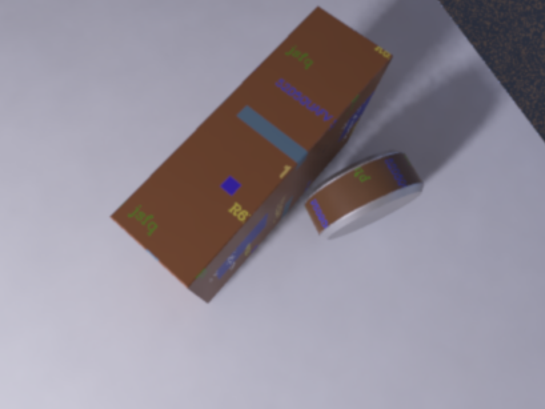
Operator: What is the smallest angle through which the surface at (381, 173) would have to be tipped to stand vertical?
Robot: About 84 deg
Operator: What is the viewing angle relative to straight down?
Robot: About 16 deg
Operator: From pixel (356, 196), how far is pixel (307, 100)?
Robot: About 7.7 cm
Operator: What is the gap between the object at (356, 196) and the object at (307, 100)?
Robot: About 0.8 cm
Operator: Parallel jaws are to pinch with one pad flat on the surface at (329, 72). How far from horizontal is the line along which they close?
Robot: About 90 deg
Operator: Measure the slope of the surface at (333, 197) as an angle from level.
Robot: About 45 deg
